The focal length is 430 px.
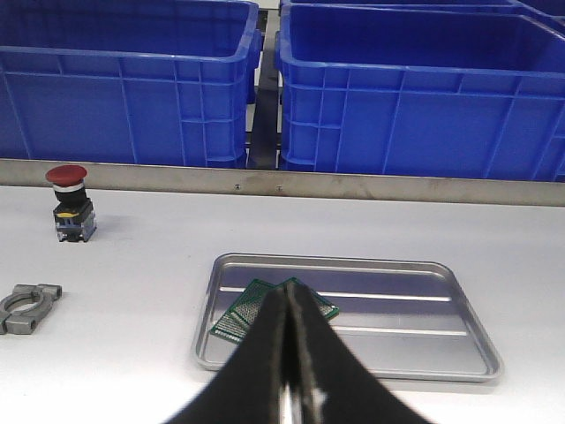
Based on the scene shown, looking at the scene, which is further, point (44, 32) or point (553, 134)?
point (44, 32)

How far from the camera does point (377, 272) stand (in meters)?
0.44

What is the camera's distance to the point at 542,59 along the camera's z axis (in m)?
0.68

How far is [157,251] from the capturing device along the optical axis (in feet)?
1.53

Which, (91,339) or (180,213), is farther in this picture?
(180,213)

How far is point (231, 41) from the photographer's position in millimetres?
788

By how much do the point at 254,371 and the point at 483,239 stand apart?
1.647ft

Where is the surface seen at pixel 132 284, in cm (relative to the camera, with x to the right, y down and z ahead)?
(-13.9, 7.8, 41.4)

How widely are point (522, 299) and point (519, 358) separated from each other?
8.3 centimetres

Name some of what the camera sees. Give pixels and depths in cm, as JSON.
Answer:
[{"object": "grey metal tray", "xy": [397, 313], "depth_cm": 38.9}]

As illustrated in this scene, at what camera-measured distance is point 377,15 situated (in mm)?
770

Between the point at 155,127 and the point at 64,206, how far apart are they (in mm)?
156

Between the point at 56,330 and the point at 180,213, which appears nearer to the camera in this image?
the point at 56,330

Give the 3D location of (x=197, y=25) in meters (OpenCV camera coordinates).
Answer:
(-0.146, -0.312, 0.773)

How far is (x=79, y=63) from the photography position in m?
0.51

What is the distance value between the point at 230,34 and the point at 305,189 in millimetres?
361

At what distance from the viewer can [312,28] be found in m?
0.78

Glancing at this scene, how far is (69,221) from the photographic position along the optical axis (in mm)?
458
